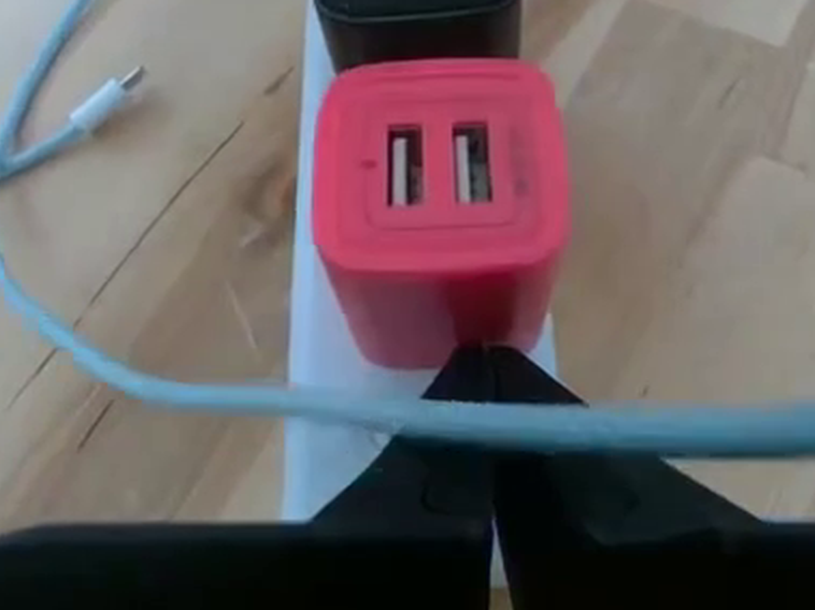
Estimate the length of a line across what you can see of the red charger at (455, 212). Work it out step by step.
Actual span ≈ 3.2 cm
Edge pixels: (312, 212), (568, 212)
Span in the image = 568 - 312 = 256 px
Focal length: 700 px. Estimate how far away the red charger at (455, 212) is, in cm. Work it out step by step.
Distance from the camera = focal length · actual span / span in the image = 700 · 3.2 / 256 = 8.8 cm
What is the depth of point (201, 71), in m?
0.201
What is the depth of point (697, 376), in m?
0.151
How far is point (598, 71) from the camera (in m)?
0.188
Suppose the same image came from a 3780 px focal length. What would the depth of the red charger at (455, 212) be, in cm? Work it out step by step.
Distance from the camera = focal length · actual span / span in the image = 3780 · 3.2 / 256 = 47.2 cm
